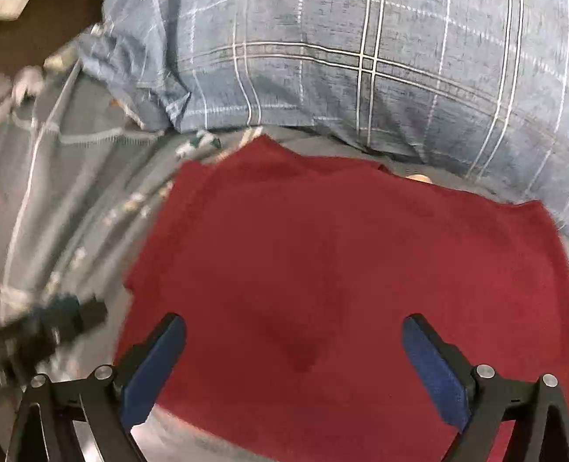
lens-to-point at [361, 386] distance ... 0.13 m
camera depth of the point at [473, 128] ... 0.22 m
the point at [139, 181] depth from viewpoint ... 0.29 m
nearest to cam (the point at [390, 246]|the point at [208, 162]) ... the point at [390, 246]
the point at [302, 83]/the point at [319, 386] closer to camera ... the point at [319, 386]
